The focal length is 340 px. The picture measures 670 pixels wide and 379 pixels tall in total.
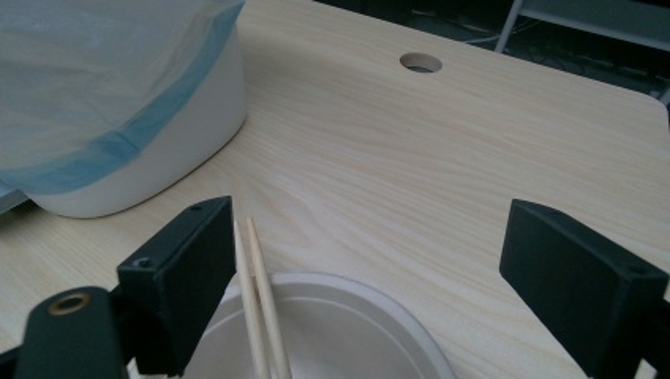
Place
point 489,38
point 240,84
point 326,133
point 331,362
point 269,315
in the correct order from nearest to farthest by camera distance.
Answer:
point 269,315
point 331,362
point 240,84
point 326,133
point 489,38

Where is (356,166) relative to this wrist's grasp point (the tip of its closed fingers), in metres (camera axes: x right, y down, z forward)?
(0.009, -0.025, 0.163)

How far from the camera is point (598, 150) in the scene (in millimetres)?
304

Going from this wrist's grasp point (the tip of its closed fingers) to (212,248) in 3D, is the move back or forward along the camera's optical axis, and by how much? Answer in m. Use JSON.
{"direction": "back", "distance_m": 0.030}

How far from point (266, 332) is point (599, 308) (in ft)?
0.345

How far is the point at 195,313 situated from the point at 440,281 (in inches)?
6.64

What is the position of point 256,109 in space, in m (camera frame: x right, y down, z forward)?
(-0.073, -0.075, 0.323)

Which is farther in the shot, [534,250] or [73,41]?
[73,41]

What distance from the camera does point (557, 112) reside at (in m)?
0.342

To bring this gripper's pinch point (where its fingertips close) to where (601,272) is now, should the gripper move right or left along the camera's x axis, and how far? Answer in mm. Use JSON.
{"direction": "right", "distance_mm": 43}

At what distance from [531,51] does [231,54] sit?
220.0 cm

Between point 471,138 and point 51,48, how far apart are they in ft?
0.961

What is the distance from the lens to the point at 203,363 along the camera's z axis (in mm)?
147

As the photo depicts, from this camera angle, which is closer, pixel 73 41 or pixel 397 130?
pixel 73 41

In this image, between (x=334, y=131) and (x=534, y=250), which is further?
(x=334, y=131)

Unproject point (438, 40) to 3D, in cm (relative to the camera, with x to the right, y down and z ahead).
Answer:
(13.5, -19.3, 44.3)

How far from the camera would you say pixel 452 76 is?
382 millimetres

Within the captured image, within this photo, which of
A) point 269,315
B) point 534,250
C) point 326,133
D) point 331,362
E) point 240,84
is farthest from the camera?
point 326,133

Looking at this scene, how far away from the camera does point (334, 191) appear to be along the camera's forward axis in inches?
10.09

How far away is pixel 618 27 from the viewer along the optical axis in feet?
4.902

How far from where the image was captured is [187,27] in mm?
182

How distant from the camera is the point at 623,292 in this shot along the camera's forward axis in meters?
0.062

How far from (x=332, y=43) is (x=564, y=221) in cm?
39.4

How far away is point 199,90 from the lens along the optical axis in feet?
0.738

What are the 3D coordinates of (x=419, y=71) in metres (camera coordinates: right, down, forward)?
(0.100, -0.138, 0.404)

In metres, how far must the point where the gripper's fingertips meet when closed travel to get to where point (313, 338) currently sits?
0.088

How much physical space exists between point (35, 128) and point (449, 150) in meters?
0.278
